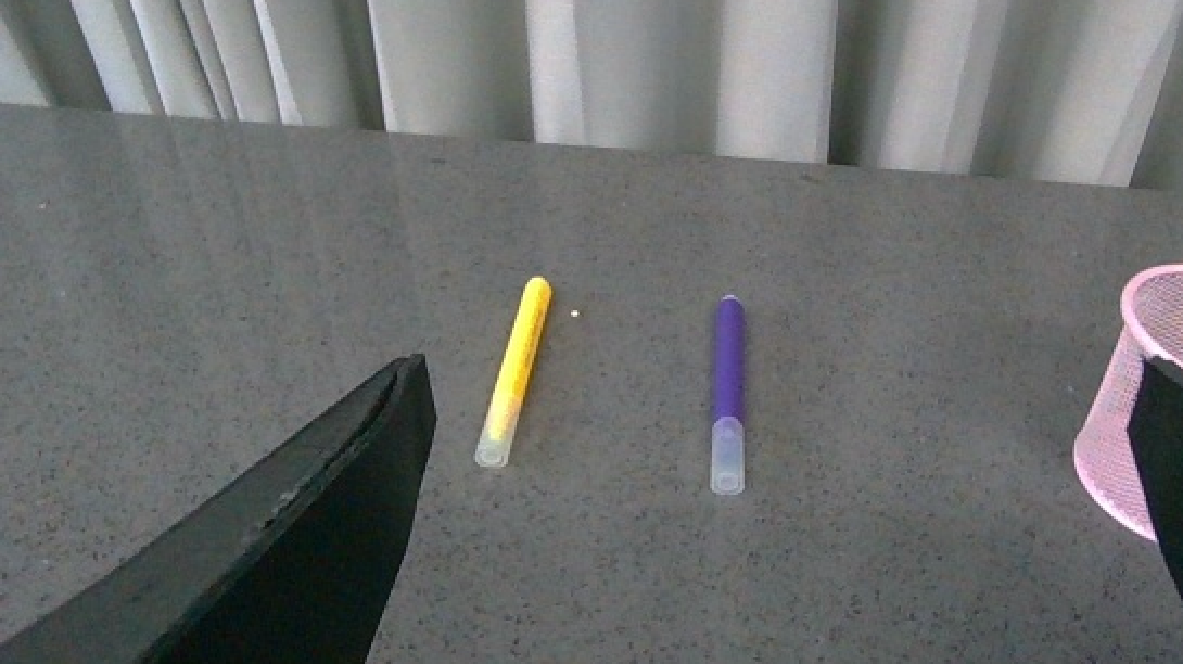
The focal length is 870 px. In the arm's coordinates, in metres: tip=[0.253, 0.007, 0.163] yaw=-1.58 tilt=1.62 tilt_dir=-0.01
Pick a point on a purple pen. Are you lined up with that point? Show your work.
Purple pen: at (726, 441)
Spot straight below the gripper: below the picture
Error right in the picture ≈ 0.013 m
Error up in the picture ≈ 0.239 m
Picture right, in the arm's axes = (cos(yaw), sin(yaw)) = (cos(-1.58), sin(-1.58)) = (-0.009, -1.000)
Picture up, in the arm's axes = (-sin(yaw), cos(yaw)) = (1.000, -0.009)
Move = error right * picture right + error up * picture up = 0.013 * (-0.009, -1.000) + 0.239 * (1.000, -0.009) = (0.239, -0.015) m
Goal = tip + move = (0.253, 0.007) + (0.239, -0.015) = (0.492, -0.008) m
Length of the move = sqrt(0.239^2 + (-0.015)^2) = 0.239 m
Lined up (within 0.02 m)? 0.239 >= 0.02, so no
